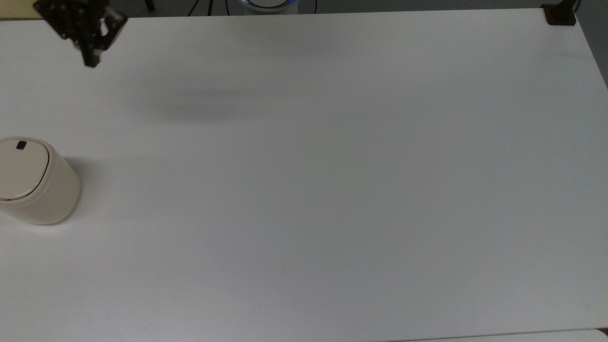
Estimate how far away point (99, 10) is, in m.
0.574
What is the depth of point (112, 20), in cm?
58.9
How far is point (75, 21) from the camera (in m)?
0.594
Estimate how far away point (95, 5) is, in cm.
56.9
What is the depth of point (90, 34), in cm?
60.6
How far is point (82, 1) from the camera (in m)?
0.567
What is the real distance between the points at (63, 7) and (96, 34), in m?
0.061
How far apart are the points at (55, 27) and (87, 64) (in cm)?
6.6
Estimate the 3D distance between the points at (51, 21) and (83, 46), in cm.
5.1
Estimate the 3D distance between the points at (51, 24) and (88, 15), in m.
0.068
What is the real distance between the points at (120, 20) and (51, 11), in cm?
10.0
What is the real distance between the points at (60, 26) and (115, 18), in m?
0.089
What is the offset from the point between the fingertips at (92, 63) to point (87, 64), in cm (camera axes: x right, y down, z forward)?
-0.3, 0.4, -1.0
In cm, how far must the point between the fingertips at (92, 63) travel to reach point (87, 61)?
1.2
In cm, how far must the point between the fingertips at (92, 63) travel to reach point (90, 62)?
1.7
